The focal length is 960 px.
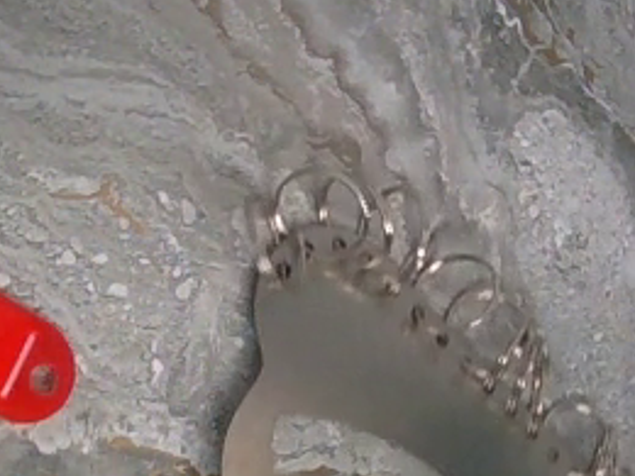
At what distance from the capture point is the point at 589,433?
0.935 feet

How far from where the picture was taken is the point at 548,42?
0.920 feet

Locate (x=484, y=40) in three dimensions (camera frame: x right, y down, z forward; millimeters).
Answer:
(45, -53, 267)

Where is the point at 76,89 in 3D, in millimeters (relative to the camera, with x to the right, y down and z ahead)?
(-50, -30, 203)

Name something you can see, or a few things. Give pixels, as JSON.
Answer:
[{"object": "keyring", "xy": [379, 355]}]

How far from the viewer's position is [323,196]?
23.6cm

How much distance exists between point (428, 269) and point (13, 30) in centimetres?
11.7

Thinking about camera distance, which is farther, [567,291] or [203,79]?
[567,291]

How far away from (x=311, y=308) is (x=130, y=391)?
0.050 m

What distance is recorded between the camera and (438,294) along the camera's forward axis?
0.254 m

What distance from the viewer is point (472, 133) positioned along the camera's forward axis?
0.263 metres

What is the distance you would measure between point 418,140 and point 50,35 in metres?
0.097

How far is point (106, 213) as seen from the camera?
0.671ft

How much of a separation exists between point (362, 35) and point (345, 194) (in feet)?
0.129

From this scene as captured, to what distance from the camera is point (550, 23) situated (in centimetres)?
28.1

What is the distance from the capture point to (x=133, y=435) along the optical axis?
0.204 m

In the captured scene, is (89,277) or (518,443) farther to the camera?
(518,443)

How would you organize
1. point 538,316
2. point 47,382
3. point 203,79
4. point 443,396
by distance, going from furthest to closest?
point 538,316 → point 443,396 → point 203,79 → point 47,382
